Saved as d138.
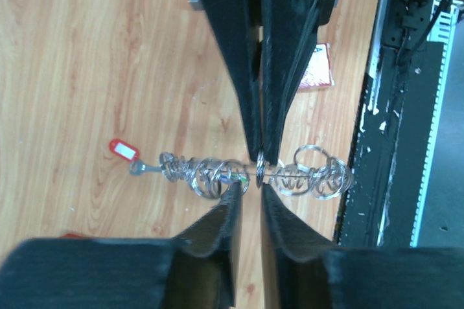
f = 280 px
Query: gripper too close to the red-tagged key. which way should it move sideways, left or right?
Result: right
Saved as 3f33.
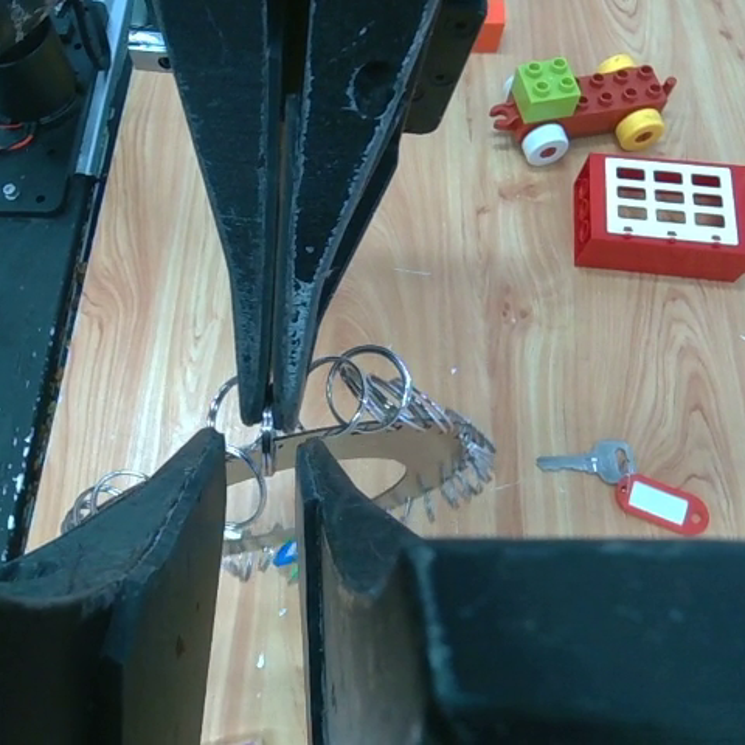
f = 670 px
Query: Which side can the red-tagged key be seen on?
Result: right
